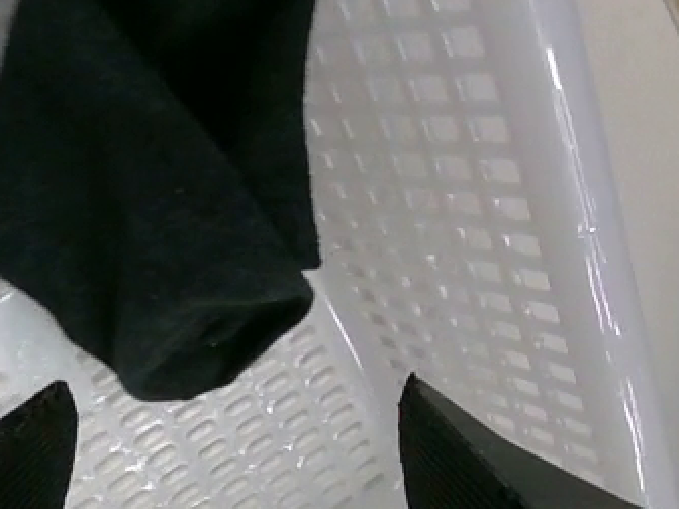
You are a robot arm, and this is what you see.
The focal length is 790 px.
Question: In this picture, how far from the camera is the surface at <178, 267>?
Answer: approximately 19.9 centimetres

Question: Does the photo show a black sock? (Y/N)
Answer: Y

